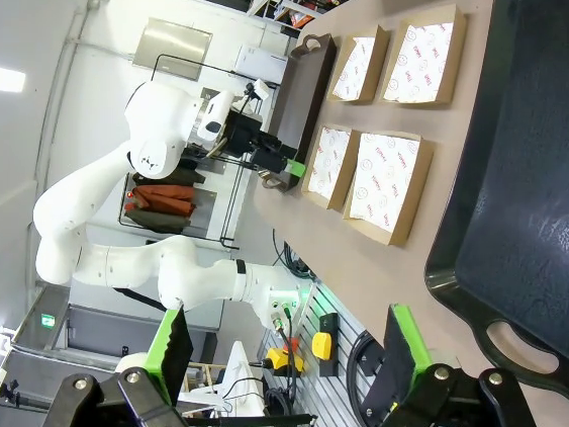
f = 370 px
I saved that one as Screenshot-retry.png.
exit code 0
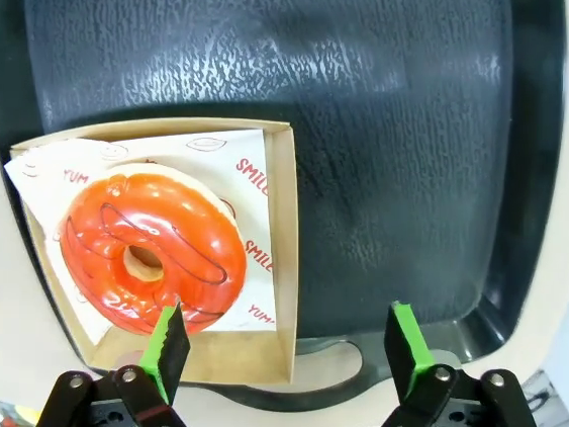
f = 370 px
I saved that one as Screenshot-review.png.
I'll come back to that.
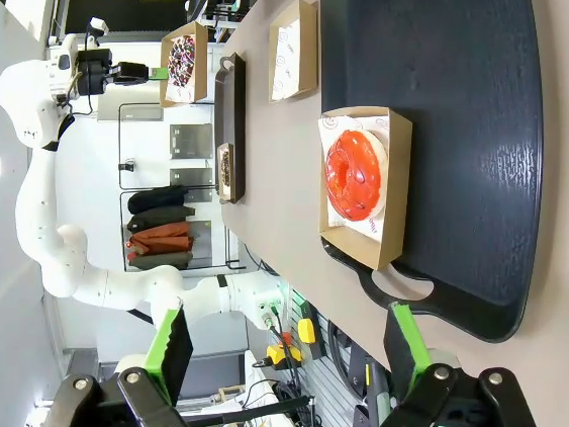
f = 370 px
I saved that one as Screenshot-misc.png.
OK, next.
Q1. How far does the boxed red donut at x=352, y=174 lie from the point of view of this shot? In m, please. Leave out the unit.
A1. 0.35

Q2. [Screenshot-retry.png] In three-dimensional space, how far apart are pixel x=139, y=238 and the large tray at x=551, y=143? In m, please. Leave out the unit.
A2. 4.35

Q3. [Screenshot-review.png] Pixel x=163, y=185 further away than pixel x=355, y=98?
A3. no

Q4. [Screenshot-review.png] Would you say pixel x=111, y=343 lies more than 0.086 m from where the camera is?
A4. yes

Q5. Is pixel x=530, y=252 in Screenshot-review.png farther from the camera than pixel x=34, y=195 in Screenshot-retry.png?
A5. no

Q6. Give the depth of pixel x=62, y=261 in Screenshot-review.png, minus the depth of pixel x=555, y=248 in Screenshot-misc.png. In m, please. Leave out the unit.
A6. -0.03

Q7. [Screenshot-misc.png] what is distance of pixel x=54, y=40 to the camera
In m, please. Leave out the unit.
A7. 3.56

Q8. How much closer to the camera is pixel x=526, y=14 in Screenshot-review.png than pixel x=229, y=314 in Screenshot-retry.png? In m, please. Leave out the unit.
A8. 4.12

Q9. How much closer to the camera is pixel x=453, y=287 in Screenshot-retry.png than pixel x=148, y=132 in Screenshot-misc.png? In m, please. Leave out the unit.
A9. 3.71

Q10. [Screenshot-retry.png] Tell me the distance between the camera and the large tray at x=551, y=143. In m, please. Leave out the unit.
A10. 0.27

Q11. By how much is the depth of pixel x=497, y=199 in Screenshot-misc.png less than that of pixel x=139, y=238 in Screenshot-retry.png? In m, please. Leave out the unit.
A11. 3.91

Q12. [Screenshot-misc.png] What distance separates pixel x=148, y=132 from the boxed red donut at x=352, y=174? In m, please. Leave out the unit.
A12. 4.18

